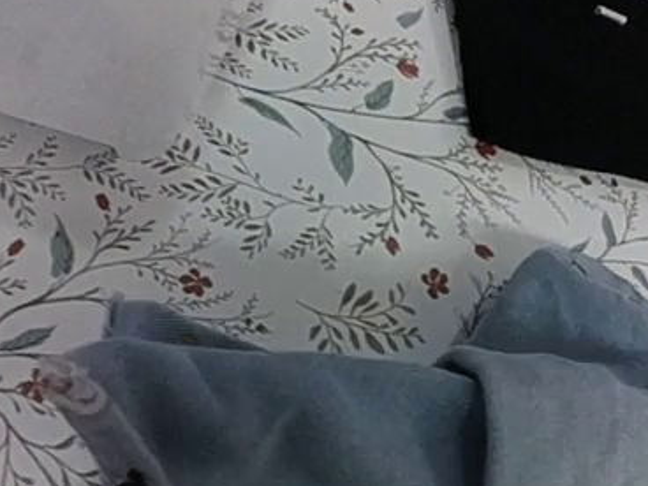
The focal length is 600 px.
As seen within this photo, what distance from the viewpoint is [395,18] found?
15.73 inches

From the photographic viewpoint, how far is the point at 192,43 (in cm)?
21.5

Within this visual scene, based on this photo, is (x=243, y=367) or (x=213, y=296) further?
(x=213, y=296)

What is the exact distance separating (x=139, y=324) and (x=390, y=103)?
0.664ft

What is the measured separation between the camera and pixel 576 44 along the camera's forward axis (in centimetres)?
41.6

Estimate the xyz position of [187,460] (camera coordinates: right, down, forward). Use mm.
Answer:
(-45, 70, 183)

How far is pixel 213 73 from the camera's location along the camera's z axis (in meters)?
0.341

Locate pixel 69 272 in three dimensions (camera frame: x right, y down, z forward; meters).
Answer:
(-0.123, 0.014, 0.273)

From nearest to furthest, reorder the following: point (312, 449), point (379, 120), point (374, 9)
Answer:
1. point (312, 449)
2. point (379, 120)
3. point (374, 9)

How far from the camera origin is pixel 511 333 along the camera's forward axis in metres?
0.278

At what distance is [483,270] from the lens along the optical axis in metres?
0.333

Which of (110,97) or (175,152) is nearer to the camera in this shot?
(110,97)

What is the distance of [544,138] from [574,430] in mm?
233

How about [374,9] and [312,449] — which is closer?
[312,449]

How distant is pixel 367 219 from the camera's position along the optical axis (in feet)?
1.073

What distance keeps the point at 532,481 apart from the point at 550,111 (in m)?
0.275

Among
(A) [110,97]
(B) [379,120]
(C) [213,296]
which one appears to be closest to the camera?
(A) [110,97]

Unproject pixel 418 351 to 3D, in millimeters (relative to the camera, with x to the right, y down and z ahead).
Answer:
(48, 56, 303)

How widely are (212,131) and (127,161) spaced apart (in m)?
0.051

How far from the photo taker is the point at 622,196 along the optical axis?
0.390 metres

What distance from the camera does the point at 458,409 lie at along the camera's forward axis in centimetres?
19.5

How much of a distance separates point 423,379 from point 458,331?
121 mm

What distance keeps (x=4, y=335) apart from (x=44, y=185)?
79mm
